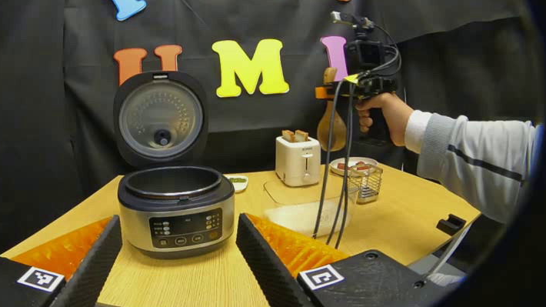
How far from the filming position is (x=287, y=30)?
3.641ft

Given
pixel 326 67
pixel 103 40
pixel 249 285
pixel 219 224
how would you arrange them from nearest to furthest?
pixel 249 285 < pixel 219 224 < pixel 103 40 < pixel 326 67

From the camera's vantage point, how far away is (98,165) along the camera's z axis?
3.146 ft

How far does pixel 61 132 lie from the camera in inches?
30.57

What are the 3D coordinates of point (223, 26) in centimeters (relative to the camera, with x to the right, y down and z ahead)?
(-20.0, -68.2, 100.8)

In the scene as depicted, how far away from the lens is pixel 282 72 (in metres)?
1.14

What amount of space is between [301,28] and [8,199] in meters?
1.64

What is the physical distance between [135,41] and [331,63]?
3.230 ft

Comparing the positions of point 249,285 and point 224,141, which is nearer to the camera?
point 249,285

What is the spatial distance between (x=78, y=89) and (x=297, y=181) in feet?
3.39

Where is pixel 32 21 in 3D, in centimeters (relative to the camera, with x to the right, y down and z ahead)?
(-93.7, -59.8, 48.4)

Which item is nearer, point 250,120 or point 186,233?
point 186,233

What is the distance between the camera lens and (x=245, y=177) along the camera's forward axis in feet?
3.14

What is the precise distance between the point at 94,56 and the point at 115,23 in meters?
0.22

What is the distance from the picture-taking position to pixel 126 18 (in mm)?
826

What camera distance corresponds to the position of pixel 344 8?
1.16 m

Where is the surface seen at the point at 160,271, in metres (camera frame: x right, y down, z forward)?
(-0.184, 0.265, 0.384)

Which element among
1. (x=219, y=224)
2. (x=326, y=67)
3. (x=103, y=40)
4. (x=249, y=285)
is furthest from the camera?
(x=326, y=67)

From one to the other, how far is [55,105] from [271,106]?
100.6 cm

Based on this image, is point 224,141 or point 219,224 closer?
point 219,224

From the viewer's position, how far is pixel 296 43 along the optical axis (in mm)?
1136

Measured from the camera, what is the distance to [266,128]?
116.3 centimetres

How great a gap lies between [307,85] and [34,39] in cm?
130.7
